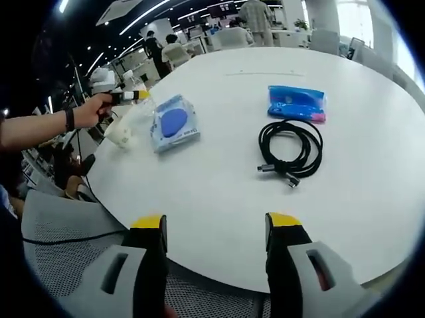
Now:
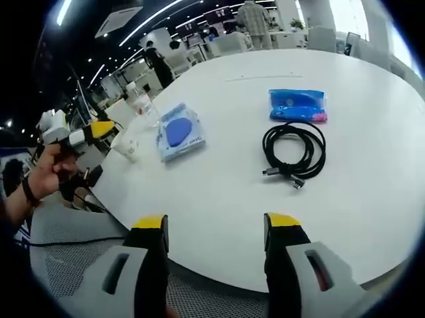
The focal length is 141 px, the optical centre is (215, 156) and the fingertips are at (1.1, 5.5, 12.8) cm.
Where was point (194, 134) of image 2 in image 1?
[189, 126]
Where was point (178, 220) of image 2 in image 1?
[172, 214]
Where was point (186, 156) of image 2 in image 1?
[180, 148]
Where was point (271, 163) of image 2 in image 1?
[266, 160]
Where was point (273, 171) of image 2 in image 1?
[268, 168]
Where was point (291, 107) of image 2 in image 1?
[289, 105]
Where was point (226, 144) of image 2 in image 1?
[221, 137]
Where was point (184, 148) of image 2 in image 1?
[179, 140]
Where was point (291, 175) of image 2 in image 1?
[287, 173]
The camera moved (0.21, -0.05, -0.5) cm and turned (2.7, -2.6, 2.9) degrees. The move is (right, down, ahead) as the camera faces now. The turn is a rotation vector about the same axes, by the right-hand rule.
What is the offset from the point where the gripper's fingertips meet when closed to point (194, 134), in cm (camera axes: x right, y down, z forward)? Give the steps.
Match in image 1: (189, 126)
Lens distortion: small
Without the rotation = (189, 126) rotated by (-2.7, 2.6, -2.9) degrees = (194, 134)
Parallax in x = 194 - 194 = 0 px, too small to triangulate
Estimated depth: about 31.6 cm
Right of the camera = (x - centre x) * depth / focal length = (194 - 215) * 31.6 / 141 = -4.7 cm
Down from the camera = (y - centre y) * depth / focal length = (134 - 156) * 31.6 / 141 = -4.9 cm
From the fingertips = (right, down, depth) - fingertips = (-4.7, -4.9, 31.6) - (1.1, 5.5, 12.8) = (-5.8, -10.4, 18.8) cm
Would closing now pinch that exact spot? no
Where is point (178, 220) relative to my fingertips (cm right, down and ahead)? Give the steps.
Match in image 1: (172, 214)
Lens distortion: small
Without the rotation = (172, 214) rotated by (-2.7, 2.6, -2.9) degrees = (181, 223)
Parallax in x = 181 - 178 = 3 px, too small to triangulate
Estimated depth: about 20.2 cm
Right of the camera: about -5.9 cm
Down from the camera: about 10.2 cm
From the fingertips = (right, down, depth) - fingertips = (-5.9, 10.2, 20.2) - (1.1, 5.5, 12.8) = (-7.0, 4.7, 7.4) cm
Would closing now pinch that exact spot? no
